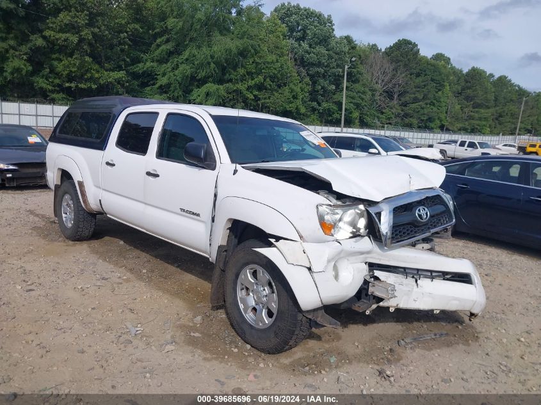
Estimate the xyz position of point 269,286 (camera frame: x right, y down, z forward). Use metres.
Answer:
(-0.01, 0.67, 3.65)

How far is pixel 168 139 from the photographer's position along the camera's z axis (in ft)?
16.2

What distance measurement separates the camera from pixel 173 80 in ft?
125

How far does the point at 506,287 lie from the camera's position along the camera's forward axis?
5.55 metres

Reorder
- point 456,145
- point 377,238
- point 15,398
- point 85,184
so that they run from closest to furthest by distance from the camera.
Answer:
point 15,398, point 377,238, point 85,184, point 456,145

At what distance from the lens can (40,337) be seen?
12.6 feet

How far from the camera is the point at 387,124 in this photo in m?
65.2

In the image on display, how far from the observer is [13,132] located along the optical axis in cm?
1188

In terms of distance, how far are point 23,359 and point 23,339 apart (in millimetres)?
350

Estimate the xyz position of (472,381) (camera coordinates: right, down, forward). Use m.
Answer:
(1.53, 1.36, 3.47)

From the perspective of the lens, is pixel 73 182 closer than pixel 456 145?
Yes

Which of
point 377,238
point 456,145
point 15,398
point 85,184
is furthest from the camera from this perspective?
point 456,145

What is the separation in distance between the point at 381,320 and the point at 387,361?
2.54 feet

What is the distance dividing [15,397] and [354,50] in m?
63.9

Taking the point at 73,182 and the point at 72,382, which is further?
the point at 73,182

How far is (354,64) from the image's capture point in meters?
57.0

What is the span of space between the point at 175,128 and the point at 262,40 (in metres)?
39.8

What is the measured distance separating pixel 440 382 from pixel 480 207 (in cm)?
465

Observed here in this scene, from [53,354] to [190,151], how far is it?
6.61 feet

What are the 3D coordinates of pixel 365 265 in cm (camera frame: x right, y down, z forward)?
(74, 49, 355)

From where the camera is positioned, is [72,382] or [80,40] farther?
[80,40]

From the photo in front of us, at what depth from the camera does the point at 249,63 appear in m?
41.0

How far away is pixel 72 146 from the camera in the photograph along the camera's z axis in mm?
6414
